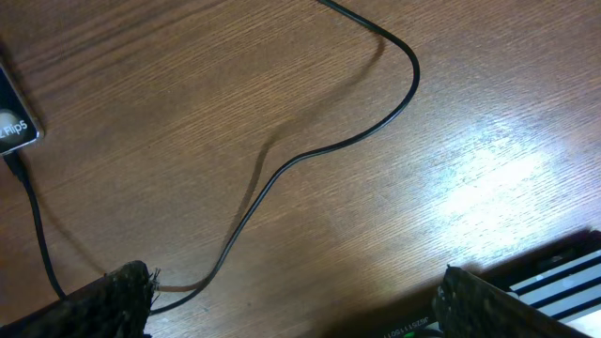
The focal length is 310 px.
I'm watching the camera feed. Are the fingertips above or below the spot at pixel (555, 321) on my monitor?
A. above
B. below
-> A
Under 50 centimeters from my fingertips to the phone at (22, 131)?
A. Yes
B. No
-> A
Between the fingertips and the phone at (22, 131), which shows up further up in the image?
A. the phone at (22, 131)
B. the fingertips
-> A
